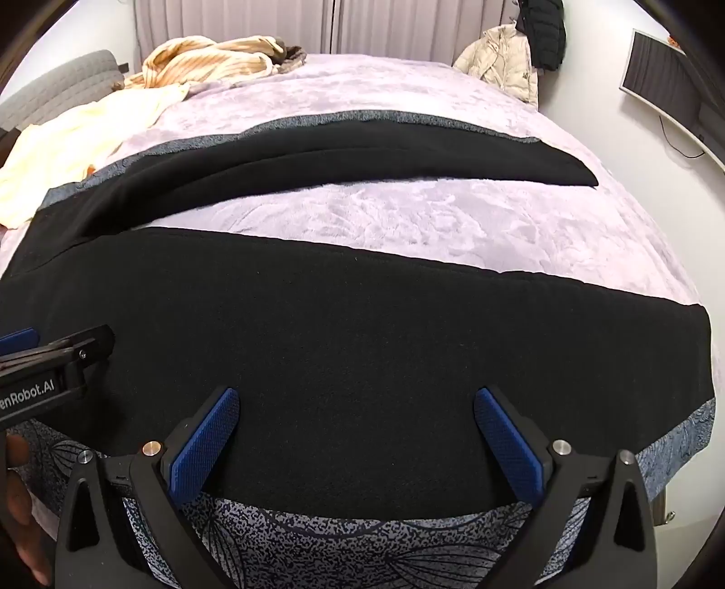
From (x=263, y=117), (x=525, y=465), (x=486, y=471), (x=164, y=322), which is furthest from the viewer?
(x=263, y=117)

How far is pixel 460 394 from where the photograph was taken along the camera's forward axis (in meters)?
0.11

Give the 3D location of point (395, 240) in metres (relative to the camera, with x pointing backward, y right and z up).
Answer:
(-0.171, 0.026, 0.044)

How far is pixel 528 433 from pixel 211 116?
1.727 ft

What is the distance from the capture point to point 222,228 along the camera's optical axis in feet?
0.58

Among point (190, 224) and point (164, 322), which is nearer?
point (164, 322)

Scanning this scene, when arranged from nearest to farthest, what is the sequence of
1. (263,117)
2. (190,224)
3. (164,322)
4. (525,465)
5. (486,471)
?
1. (525,465)
2. (486,471)
3. (164,322)
4. (190,224)
5. (263,117)

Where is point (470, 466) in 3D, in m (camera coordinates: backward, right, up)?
(-0.089, 0.044, -0.060)

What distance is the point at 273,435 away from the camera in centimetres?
9.7

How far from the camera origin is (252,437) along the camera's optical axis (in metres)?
0.10

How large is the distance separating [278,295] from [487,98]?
78.6cm

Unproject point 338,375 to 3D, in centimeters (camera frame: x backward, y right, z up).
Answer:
(-11.2, -0.7, -2.6)

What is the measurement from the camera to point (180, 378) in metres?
0.11

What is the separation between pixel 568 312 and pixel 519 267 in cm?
4.8

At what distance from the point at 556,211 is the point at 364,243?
204mm

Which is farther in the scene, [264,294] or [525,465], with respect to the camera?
[264,294]

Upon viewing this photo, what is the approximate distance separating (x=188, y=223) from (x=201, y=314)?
0.338 ft

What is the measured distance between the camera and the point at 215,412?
0.284ft

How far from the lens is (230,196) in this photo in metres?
0.20

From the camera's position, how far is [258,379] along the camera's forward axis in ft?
0.36

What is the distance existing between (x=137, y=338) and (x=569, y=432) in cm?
22.2

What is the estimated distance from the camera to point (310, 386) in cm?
10.9

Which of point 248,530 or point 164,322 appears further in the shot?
point 164,322
